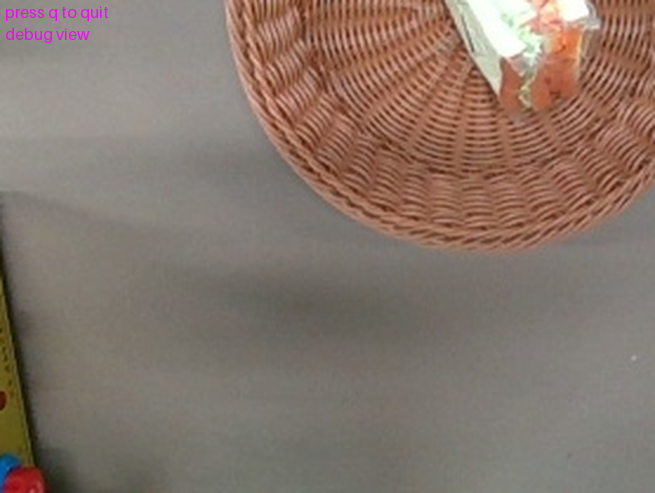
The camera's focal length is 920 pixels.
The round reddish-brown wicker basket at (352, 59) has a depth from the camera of 23 inches.
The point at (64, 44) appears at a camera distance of 24 inches.
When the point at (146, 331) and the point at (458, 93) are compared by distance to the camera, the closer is the point at (458, 93).
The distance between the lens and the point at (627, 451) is 26 inches.
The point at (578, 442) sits 26 inches from the camera.
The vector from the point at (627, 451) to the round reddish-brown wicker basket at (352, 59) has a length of 14 inches.
